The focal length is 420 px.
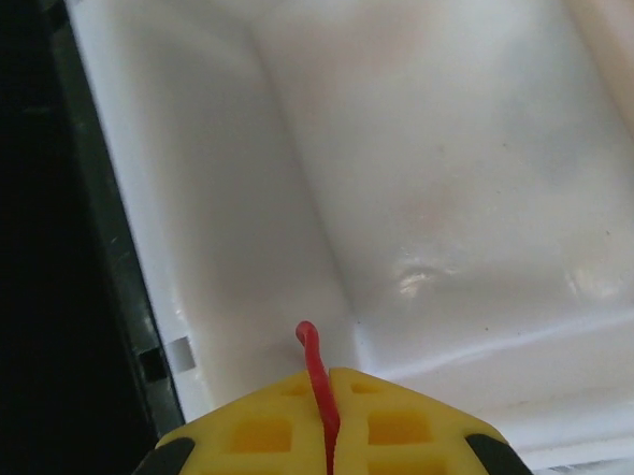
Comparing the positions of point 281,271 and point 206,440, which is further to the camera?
point 281,271

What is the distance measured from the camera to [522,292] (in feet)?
0.43

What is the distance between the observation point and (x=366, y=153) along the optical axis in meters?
0.15

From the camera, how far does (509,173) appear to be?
0.13 m

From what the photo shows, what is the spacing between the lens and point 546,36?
0.12m

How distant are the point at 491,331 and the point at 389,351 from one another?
35 millimetres

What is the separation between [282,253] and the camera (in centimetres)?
14.0

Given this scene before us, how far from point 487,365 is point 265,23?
0.15m

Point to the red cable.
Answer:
[314, 361]

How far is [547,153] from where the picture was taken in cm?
12.6

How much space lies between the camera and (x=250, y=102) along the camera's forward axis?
0.15 m

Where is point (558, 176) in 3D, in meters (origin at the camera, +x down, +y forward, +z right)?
(-0.019, 0.125, 0.073)

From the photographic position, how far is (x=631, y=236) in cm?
11.8

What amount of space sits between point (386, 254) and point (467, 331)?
0.123 ft

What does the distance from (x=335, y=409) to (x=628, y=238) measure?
10.3 centimetres

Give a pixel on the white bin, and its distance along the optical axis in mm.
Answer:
(438, 132), 139 mm

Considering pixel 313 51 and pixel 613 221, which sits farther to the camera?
pixel 313 51

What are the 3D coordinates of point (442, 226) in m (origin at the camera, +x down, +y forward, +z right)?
(-0.004, 0.141, 0.042)

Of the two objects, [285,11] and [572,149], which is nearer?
[572,149]
